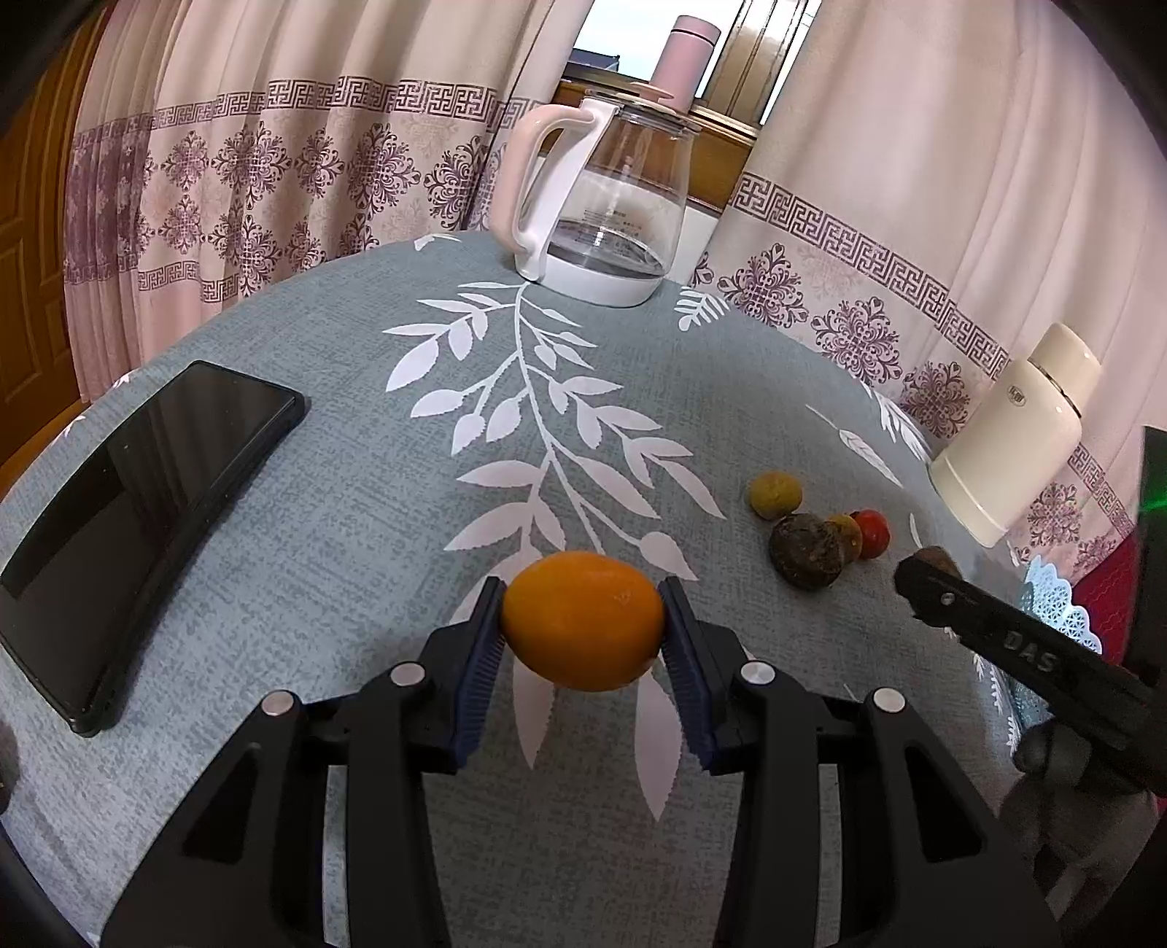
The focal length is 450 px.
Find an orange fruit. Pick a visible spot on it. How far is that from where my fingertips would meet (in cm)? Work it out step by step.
Where the fingertips would meet: pixel (578, 594), depth ≈ 13.1 cm
Orange fruit: pixel (581, 617), depth ≈ 9.7 cm
Forward = object depth - fingertip depth = 9.7 - 13.1 = -3.4 cm
Right of the fingertips ≈ 0.1 cm
Down from the fingertips ≈ -0.4 cm
Total distance = √(forward² + right² + down²) = √((-3.4)² + 0.1² + (-0.4)²) = 3.4 cm
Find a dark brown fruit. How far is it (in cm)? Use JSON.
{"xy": [804, 545], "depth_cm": 19.3}
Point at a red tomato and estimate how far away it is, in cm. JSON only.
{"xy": [873, 524], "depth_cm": 22.5}
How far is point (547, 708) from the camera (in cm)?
12.3
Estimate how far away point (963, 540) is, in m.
0.306
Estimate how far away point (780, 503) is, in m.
0.216
